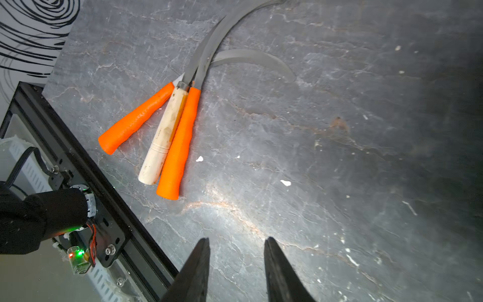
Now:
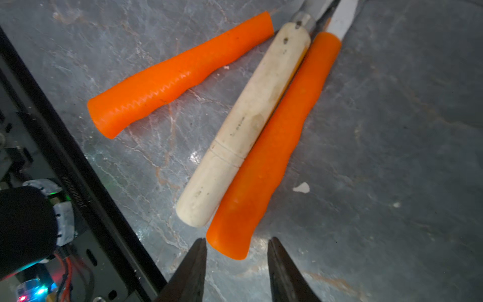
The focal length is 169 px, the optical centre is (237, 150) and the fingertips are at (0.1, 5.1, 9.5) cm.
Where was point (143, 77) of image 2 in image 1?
[121, 121]
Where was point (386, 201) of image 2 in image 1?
[234, 156]
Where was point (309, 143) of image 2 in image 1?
[199, 136]
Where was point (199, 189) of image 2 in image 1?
[145, 165]
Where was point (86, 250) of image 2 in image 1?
[103, 218]
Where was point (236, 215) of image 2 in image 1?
[168, 177]
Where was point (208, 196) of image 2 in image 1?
[150, 167]
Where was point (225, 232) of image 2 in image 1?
[164, 186]
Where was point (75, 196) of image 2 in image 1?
[95, 191]
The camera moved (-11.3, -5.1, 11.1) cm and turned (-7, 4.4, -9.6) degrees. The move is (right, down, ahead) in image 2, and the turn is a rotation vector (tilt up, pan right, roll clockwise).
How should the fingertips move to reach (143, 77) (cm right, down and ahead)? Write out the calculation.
Same point in image 1: (121, 121)
Lens distortion: small
With the camera's turn undone = (121, 121) rotated by (7, -4.4, 9.6) degrees = (105, 75)
Parallax in x = 105 - 143 = -38 px
Pixels from centre = 105 - 237 = -132 px
Depth = (focal length · move right - pixels from centre · move ahead) / parallax = (169 · (-11.3) - (-132) · 11.1) / (-38) = (-1909.7 - (-1465.2)) / (-38) = -444.5 / (-38) = 11.7 cm
Right of the camera ≈ -6.6 cm
Down from the camera ≈ -4.7 cm
From the fingertips = (right, down, depth) - fingertips = (-6.6, -4.7, 11.7) - (0.1, 5.1, 9.5) = (-6.7, -9.8, 2.2) cm
Would the fingertips close on that exact spot? no
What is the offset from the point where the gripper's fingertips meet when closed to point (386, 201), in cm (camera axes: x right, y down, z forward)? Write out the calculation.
Same point in image 1: (234, 156)
Lens distortion: small
With the camera's turn undone = (234, 156) rotated by (7, -4.4, 9.6) degrees = (222, 134)
Parallax in x = 222 - 386 = -164 px
Pixels from centre = 222 - 237 = -15 px
Depth = (focal length · move right - pixels from centre · move ahead) / parallax = (169 · (-11.3) - (-15) · 11.1) / (-164) = (-1909.7 - (-166.5)) / (-164) = -1743.2 / (-164) = 10.6 cm
Right of the camera ≈ 9.4 cm
Down from the camera ≈ 3.0 cm
From the fingertips = (right, down, depth) - fingertips = (9.4, 3.0, 10.6) - (0.1, 5.1, 9.5) = (9.3, -2.1, 1.1) cm
Would the fingertips close on that exact spot? no
